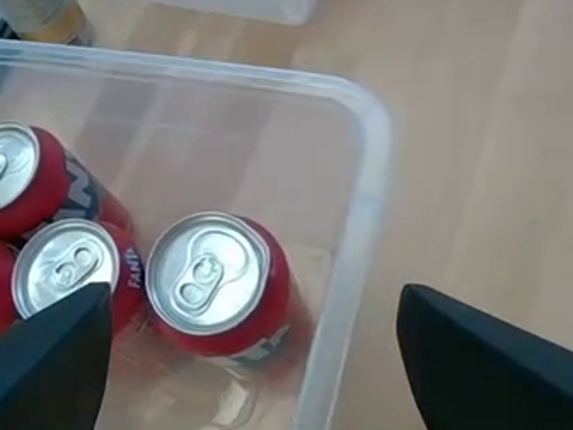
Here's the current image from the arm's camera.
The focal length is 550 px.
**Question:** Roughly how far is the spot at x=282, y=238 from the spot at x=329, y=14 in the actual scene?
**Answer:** About 18.3cm.

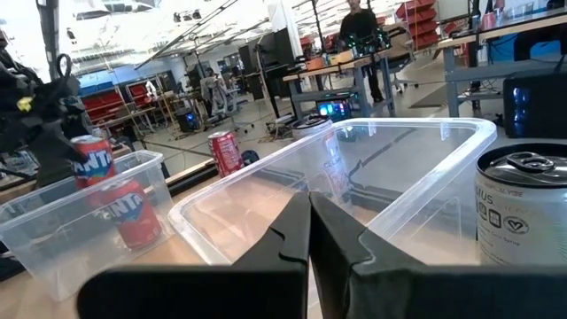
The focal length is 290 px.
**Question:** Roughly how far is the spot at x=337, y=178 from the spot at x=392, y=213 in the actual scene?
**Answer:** About 24.6cm.

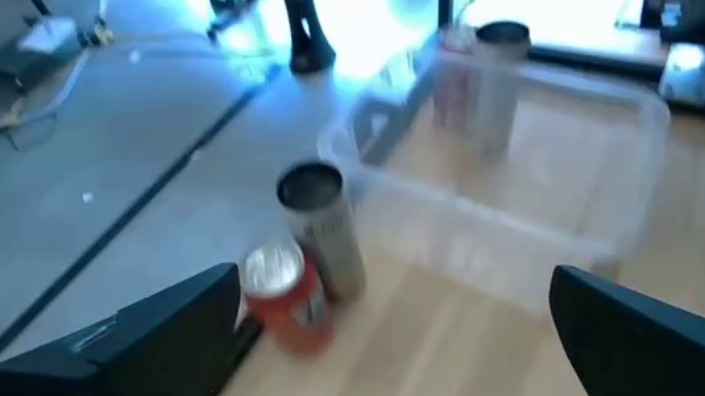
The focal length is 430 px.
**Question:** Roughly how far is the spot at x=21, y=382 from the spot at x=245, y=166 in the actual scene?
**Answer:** About 187.7cm.

